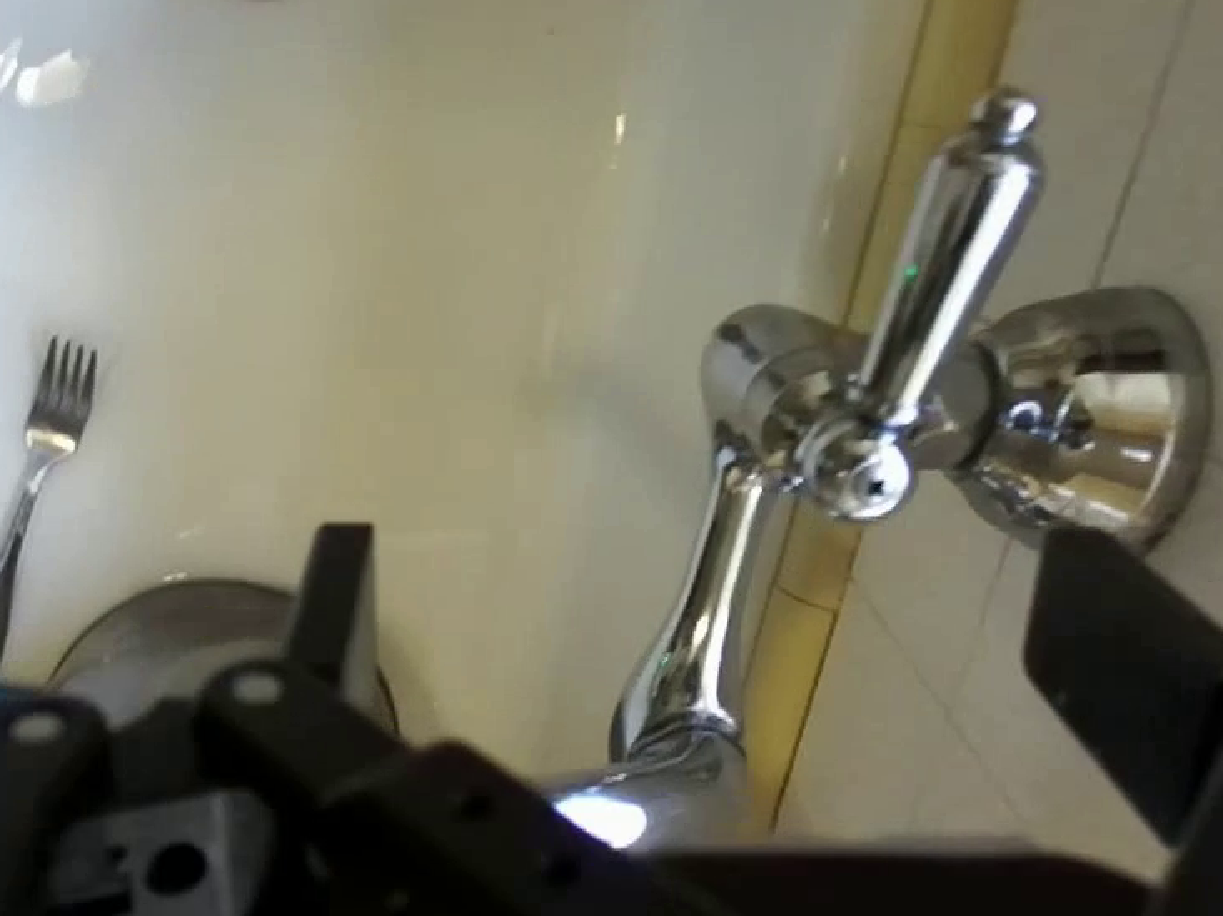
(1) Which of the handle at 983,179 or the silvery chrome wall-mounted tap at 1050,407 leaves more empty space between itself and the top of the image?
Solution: the silvery chrome wall-mounted tap
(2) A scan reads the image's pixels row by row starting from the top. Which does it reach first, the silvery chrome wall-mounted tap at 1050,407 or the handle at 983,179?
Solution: the handle
